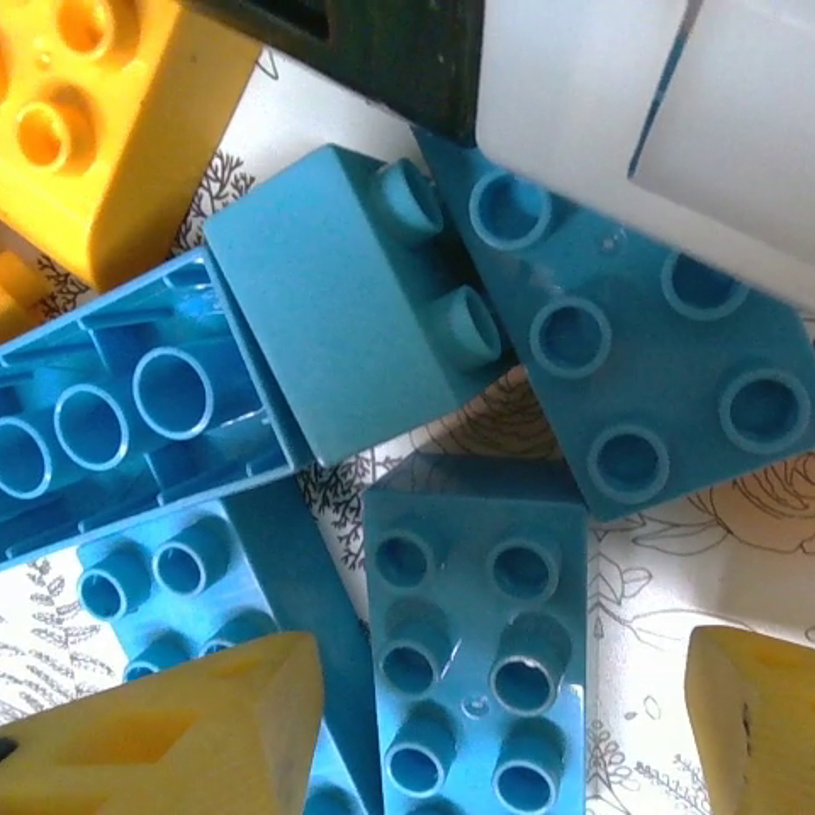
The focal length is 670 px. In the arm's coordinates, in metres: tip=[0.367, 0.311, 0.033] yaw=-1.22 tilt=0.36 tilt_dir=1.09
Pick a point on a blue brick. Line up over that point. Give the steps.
Blue brick: pixel (477, 652)
Spot straight below the gripper: (504, 659)
Gap right in the image ≈ -0.003 m
Gap up in the image ≈ 0.002 m
Image right, in the arm's axes = (cos(yaw), sin(yaw)) = (cos(-1.22), sin(-1.22)) = (0.344, -0.939)
Image up, in the arm's axes = (-sin(yaw), cos(yaw)) = (0.939, 0.344)
Move = gap right × image right + gap up × image up = -0.003 × (0.344, -0.939) + 0.002 × (0.939, 0.344) = (0.001, 0.004) m
Goal = tip + move = (0.367, 0.311) + (0.001, 0.004) = (0.368, 0.315) m
Distance to move = √(0.001² + 0.004²) = 0.004 m
Lined up before the move (within 0.02 m)? 0.004 < 0.02, so yes
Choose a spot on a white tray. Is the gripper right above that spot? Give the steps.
White tray: pixel (795, 138)
Spot straight below the gripper: (504, 659)
Gap right in the image ≈ 0.030 m
Gap up in the image ≈ 0.062 m
Image right, in the arm's axes = (cos(yaw), sin(yaw)) = (cos(-1.22), sin(-1.22)) = (0.344, -0.939)
Image up, in the arm's axes = (-sin(yaw), cos(yaw)) = (0.939, 0.344)
Move = gap right × image right + gap up × image up = 0.030 × (0.344, -0.939) + 0.062 × (0.939, 0.344) = (0.069, -0.007) m
Goal = tip + move = (0.367, 0.311) + (0.069, -0.007) = (0.436, 0.304) m
Distance to move = √(0.069² + (-0.007)²) = 0.069 m
Lined up (within 0.02 m)? 0.069 ≥ 0.02, so no
